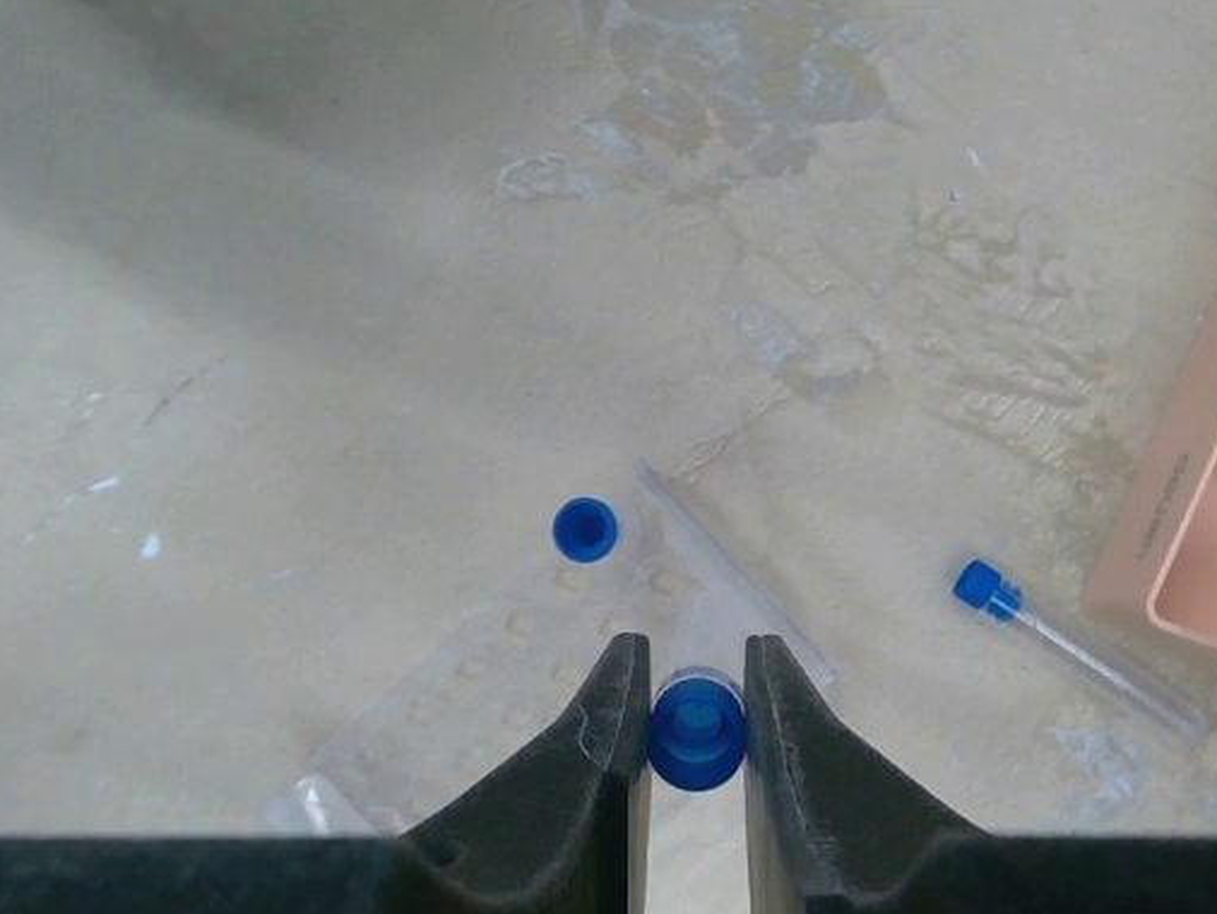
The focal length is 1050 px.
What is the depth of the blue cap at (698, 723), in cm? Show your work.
Real size ≈ 1.4 cm
Edges: (698, 677), (698, 790)
Size in pixels = 790 - 677 = 113 px
Distance from the camera = focal length × real size / size in pixels = 1050 × 1.4 / 113 = 13.0 cm
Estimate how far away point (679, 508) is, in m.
0.301
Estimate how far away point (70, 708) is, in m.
0.292
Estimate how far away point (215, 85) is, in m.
0.295
